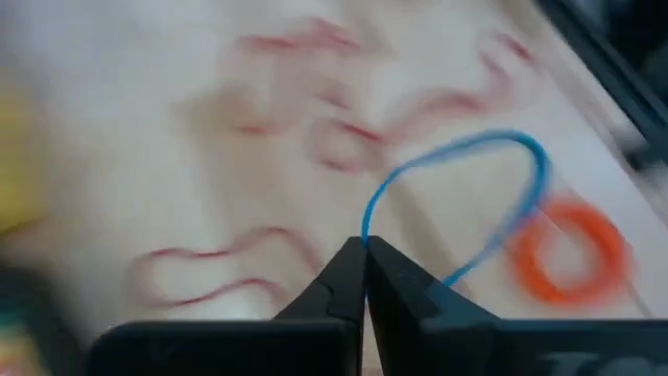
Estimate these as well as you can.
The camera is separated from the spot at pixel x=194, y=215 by 18.7cm.
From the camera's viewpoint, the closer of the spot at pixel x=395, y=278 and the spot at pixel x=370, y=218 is the spot at pixel x=395, y=278.
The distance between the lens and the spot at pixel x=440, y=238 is 17.5cm.
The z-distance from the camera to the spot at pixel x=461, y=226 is 17.6cm.
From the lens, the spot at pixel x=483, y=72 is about 19.9cm away.
